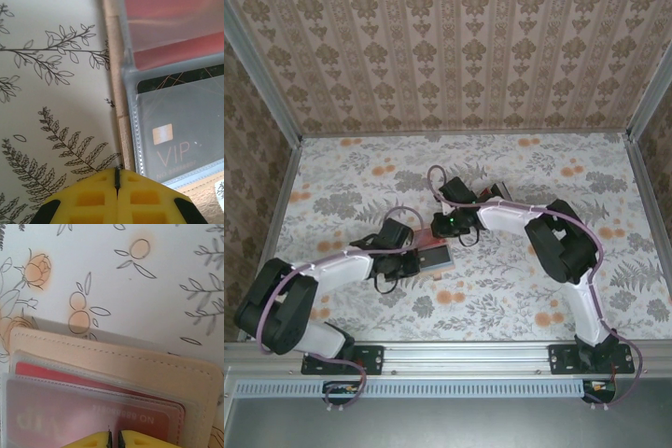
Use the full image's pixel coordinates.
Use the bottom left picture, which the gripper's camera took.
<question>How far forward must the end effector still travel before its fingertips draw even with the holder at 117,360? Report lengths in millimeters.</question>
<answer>~17 millimeters</answer>
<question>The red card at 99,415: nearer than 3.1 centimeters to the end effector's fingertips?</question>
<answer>yes</answer>
